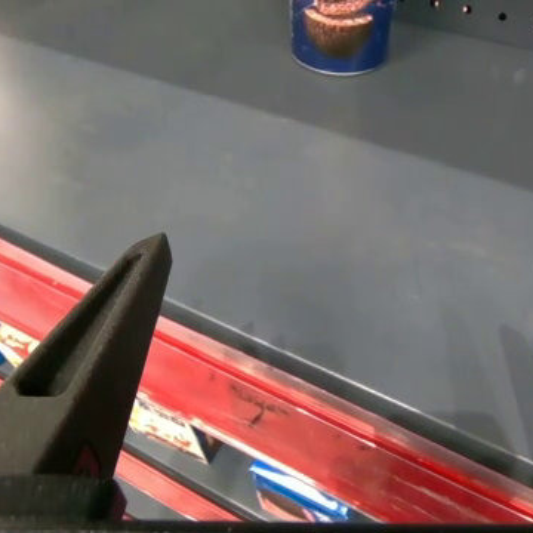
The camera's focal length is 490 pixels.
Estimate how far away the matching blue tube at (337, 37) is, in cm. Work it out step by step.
True size ≈ 6.0 cm
Edge pixels: (292, 37), (388, 37)
Apparent size = 388 - 292 = 96 px
Depth = focal length × true size / apparent size = 490 × 6.0 / 96 = 30.6 cm
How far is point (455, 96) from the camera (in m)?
0.27
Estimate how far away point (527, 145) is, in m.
0.24
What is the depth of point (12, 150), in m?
0.24
